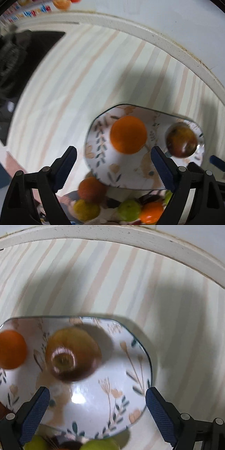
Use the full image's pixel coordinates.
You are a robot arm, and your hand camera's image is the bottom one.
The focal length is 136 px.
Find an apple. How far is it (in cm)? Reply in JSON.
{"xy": [73, 353], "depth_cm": 12.5}
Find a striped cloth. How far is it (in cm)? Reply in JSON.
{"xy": [89, 279], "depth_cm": 19.4}
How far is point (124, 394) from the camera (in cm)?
16.7
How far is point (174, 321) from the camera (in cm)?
16.9
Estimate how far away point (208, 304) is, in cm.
15.7
